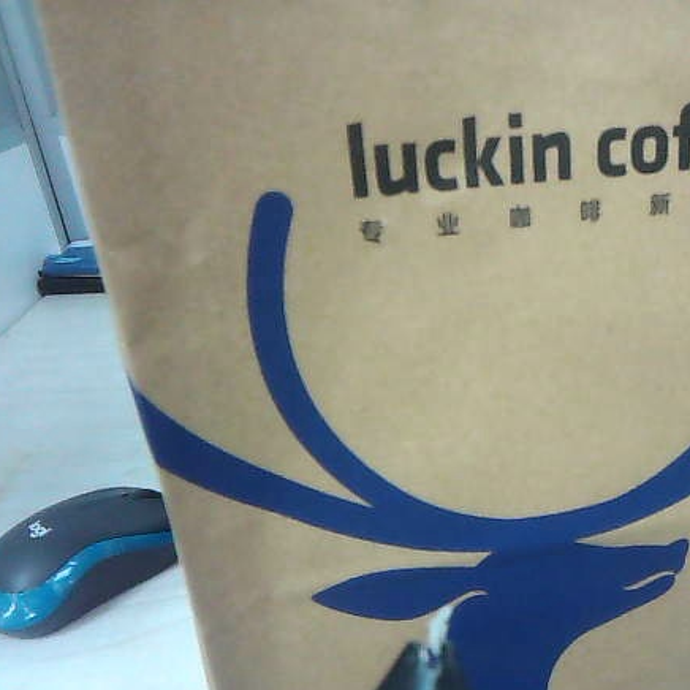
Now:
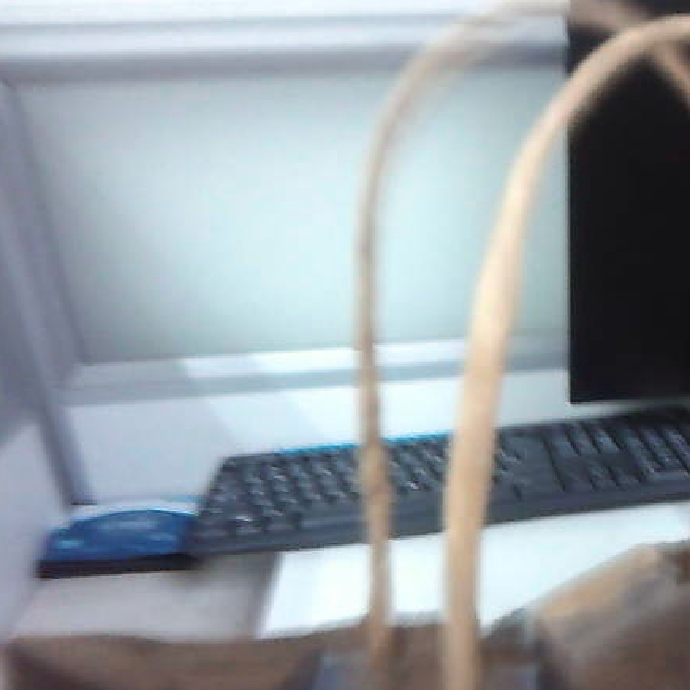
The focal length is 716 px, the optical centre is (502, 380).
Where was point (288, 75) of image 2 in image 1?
out of view
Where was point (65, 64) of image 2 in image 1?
out of view
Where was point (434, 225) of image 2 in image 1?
out of view
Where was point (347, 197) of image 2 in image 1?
out of view
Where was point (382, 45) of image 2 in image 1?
out of view
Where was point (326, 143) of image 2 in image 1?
out of view
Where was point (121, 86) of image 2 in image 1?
out of view
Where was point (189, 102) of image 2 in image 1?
out of view
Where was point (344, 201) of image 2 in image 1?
out of view
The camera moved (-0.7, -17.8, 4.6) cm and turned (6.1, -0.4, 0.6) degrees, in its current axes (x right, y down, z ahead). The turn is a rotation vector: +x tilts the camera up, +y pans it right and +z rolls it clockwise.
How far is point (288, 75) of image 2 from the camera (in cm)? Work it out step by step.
Same point in image 1: out of view, so can't triangulate
Depth: about 58.0 cm
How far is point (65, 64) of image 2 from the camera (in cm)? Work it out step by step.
Same point in image 1: out of view, so can't triangulate
Depth: about 53.9 cm
